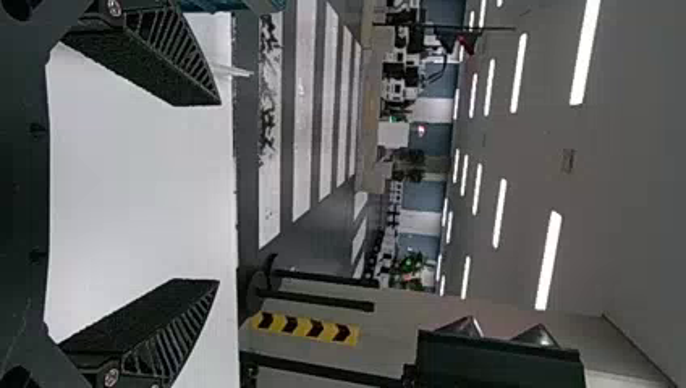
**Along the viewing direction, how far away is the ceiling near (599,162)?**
Maybe 309.5 cm.

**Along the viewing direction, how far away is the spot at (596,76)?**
Maybe 327.2 cm.

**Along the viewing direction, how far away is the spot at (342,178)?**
Maybe 546.1 cm.

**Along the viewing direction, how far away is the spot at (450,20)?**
Maybe 1267.3 cm.

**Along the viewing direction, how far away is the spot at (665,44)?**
Maybe 239.8 cm.

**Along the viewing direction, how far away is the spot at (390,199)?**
Maybe 1379.2 cm.

